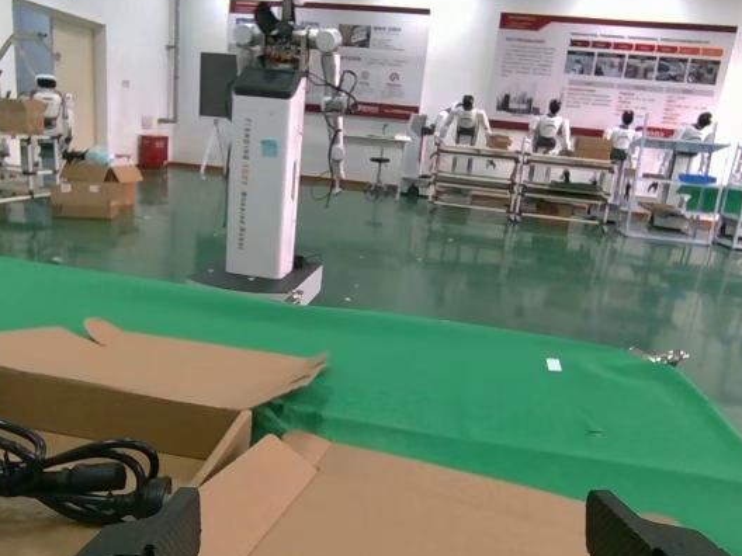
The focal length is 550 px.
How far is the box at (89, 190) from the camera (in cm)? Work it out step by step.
Real size ≈ 69.9 cm
Endpoints: (54, 188), (135, 194)
Size in the image = √((135 - 54)² + (194 - 188)²) = 81 px
Depth = focal length × real size / size in the image = 550 × 69.9 / 81 = 474.6 cm
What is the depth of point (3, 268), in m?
0.883
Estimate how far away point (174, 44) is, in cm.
698.5
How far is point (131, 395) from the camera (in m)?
0.462
